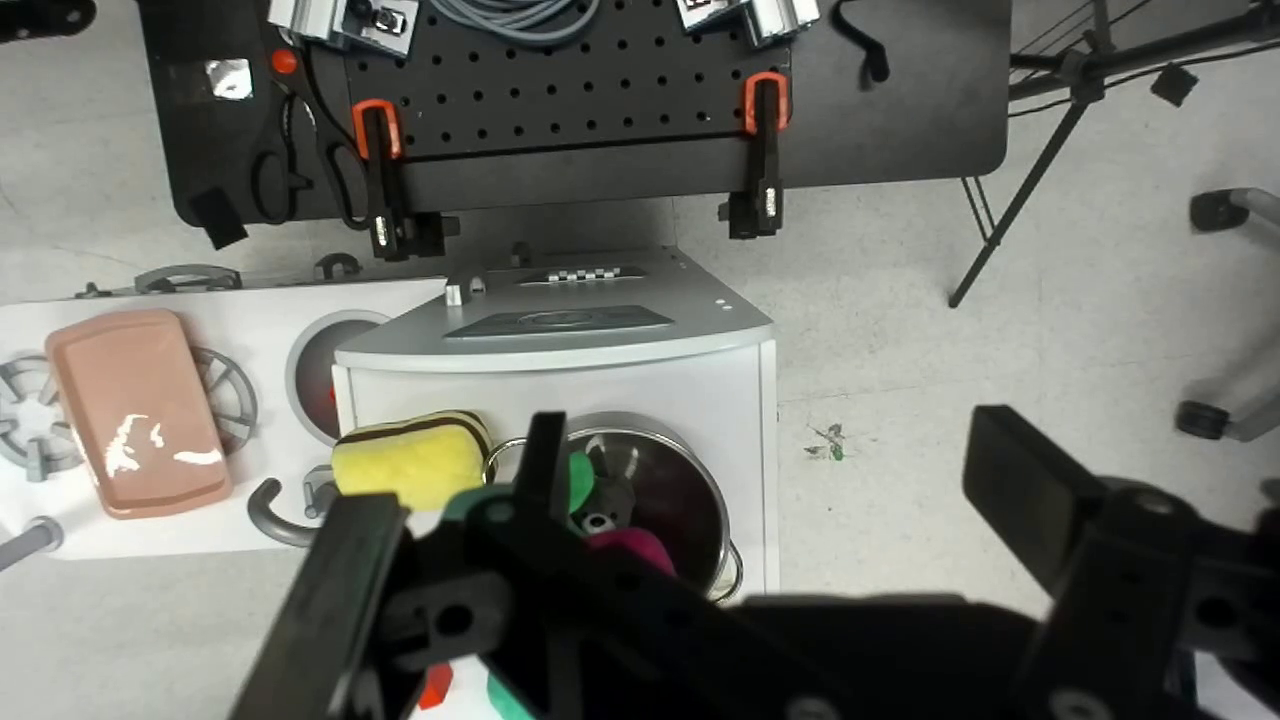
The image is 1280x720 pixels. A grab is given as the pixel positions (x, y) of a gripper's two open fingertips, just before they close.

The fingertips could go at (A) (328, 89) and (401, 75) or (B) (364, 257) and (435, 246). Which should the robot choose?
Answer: B

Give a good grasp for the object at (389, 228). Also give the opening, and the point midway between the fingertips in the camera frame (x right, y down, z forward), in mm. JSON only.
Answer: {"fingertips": [[341, 188], [419, 180]], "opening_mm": 55, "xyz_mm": [-180, -123, 513]}

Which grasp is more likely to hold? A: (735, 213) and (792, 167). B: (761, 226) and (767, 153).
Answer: A

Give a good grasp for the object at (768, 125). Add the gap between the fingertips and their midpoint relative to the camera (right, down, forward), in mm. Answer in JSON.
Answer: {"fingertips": [[739, 158], [789, 156]], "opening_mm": 34, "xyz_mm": [87, -140, 506]}

